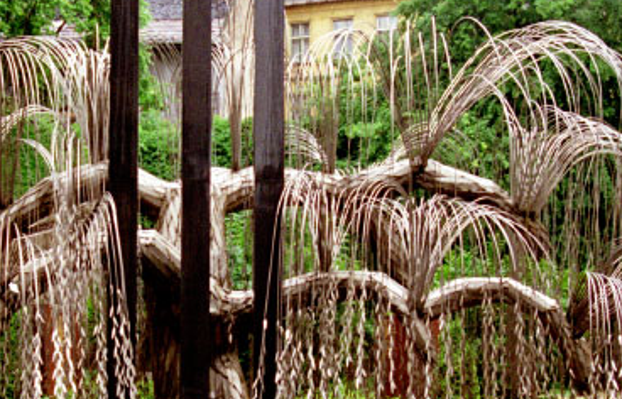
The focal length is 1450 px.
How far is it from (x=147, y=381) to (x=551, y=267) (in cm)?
393

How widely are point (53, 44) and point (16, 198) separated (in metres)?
1.37

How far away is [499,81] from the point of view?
12590mm

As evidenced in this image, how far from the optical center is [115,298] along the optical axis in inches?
436

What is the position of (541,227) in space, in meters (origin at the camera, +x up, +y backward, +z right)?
(-0.23, -12.35, 1.93)

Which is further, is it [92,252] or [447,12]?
[447,12]

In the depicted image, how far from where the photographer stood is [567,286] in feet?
43.5

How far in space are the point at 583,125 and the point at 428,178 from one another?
1368 mm

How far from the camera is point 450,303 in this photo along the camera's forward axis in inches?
481

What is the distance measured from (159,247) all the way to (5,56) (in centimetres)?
203

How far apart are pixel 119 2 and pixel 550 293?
4210 mm

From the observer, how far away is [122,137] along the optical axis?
11.4 metres

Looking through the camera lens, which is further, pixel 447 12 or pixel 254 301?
pixel 447 12

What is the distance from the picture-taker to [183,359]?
37.2 feet

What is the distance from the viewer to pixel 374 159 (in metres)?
29.7

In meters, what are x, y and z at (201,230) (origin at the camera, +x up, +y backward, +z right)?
(-0.24, -11.31, -0.85)

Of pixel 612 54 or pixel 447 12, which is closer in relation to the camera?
pixel 612 54

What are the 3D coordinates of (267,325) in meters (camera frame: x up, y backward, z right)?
(-0.97, -11.21, -0.33)

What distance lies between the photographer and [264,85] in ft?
37.7

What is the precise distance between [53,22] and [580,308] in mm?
24657

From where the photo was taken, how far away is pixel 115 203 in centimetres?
1128
